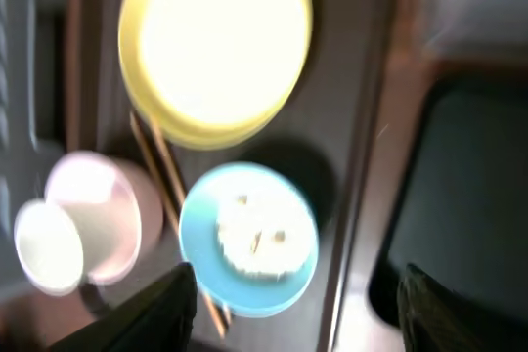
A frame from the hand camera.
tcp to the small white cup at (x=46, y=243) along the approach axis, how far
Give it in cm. 13.7 cm
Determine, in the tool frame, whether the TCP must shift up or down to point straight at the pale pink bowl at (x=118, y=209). down
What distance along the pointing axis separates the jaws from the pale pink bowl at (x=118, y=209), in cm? 17.7 cm
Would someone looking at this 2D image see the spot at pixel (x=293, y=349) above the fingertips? no
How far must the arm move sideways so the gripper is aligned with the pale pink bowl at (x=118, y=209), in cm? 16.1 cm left
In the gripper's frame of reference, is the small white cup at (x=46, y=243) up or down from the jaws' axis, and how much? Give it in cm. 8.8 cm down
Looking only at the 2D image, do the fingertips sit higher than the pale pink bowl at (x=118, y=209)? no
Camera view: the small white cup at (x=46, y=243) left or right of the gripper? left
